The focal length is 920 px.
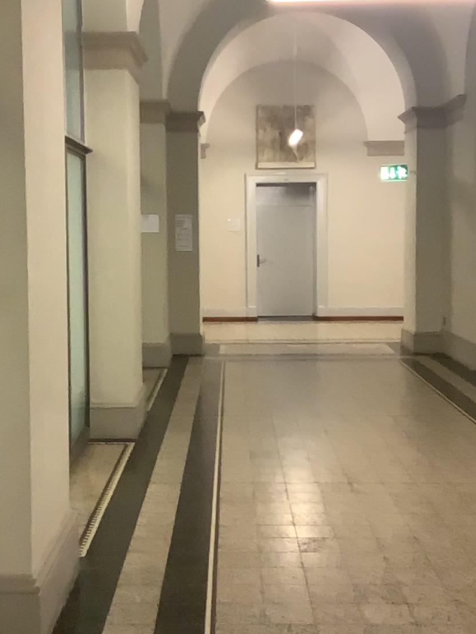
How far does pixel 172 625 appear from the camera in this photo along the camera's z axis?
367 cm

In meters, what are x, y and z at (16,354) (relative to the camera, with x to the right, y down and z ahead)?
(-0.84, 0.14, 3.50)

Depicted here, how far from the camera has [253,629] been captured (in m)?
3.63

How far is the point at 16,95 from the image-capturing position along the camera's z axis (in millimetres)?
3440

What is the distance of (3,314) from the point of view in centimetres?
347

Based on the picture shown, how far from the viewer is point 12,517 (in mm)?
3487

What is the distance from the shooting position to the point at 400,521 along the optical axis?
15.9 ft

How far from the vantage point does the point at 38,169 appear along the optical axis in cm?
356

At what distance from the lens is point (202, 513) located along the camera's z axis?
16.5 ft

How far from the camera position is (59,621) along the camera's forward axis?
370 centimetres
